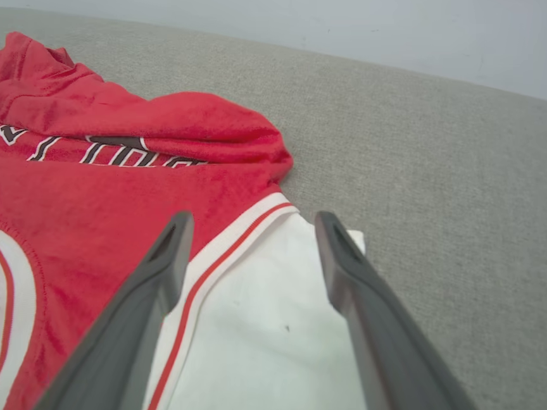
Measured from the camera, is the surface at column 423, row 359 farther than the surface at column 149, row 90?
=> no
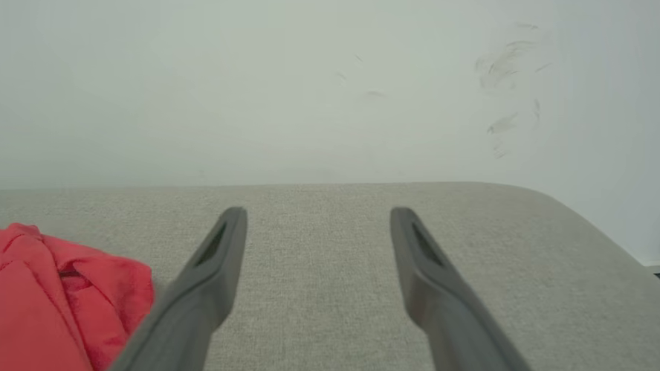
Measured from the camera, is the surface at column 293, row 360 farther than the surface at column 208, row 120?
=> no
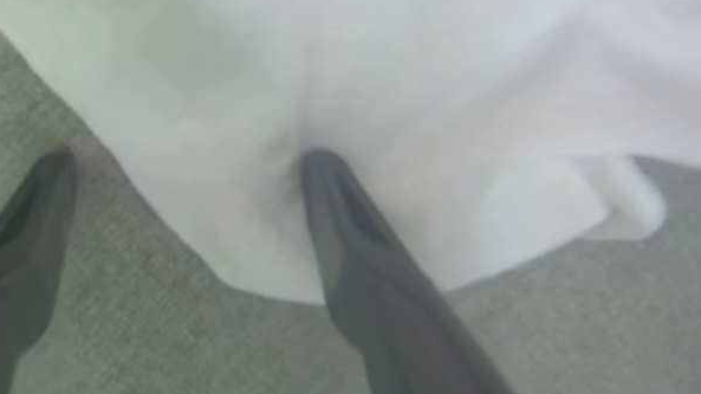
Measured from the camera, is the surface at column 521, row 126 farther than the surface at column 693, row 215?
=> no
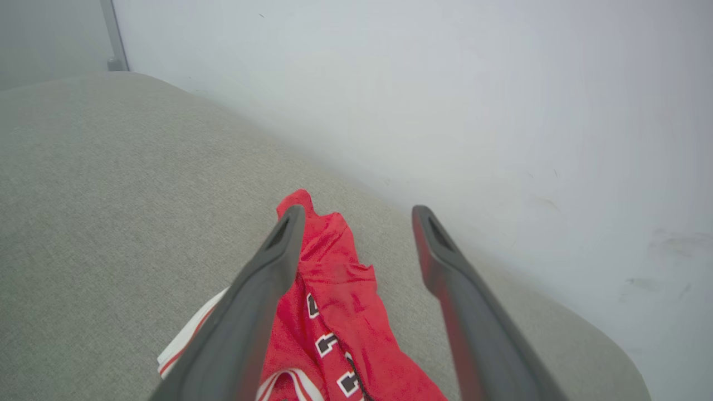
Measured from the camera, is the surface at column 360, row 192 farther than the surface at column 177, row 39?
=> no
